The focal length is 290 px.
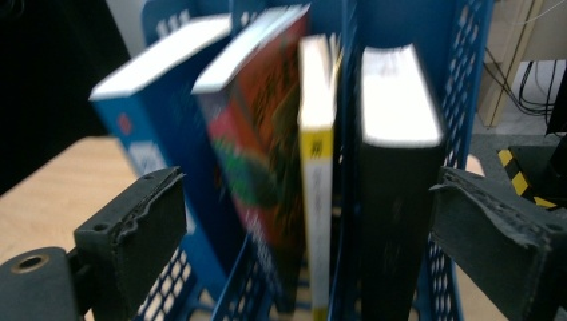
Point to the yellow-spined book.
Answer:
(318, 181)

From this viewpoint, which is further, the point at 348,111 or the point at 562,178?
the point at 562,178

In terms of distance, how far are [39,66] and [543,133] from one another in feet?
7.737

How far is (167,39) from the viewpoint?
0.238 metres

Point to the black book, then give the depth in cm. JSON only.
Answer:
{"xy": [393, 194], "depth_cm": 15.0}

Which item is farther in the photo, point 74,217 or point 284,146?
point 74,217

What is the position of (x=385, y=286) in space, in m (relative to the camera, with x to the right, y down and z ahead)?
(0.072, 0.087, 0.200)

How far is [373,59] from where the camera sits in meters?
0.226

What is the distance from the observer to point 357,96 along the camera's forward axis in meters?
0.184

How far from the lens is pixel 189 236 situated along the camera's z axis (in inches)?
9.13

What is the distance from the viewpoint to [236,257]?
29.0cm

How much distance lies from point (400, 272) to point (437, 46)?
202mm

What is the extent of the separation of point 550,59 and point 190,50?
59.94 inches

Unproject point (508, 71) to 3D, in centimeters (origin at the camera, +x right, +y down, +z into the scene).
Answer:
(96.0, -38.0, 121.7)

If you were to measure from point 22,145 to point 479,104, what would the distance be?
2.247 metres

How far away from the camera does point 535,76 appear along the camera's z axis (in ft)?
4.156

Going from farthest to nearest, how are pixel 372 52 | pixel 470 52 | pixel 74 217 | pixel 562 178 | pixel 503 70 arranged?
pixel 503 70
pixel 562 178
pixel 74 217
pixel 372 52
pixel 470 52

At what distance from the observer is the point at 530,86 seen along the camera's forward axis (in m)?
1.297

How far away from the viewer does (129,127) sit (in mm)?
170
